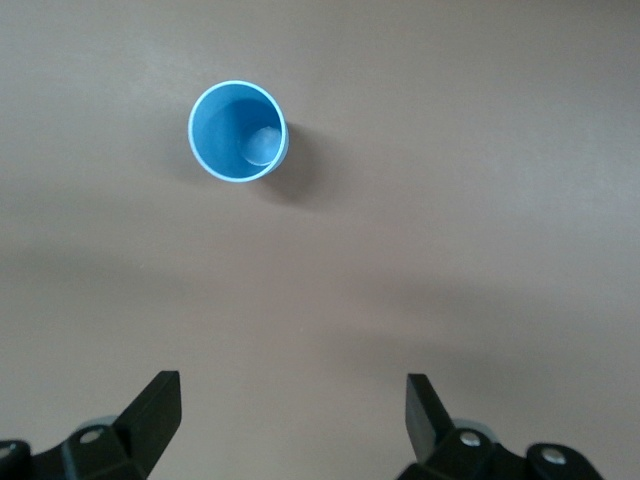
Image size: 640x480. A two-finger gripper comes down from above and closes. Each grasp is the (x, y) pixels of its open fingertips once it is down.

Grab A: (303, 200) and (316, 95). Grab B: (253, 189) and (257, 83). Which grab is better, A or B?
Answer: B

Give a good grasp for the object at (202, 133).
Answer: [[224, 184], [264, 87]]

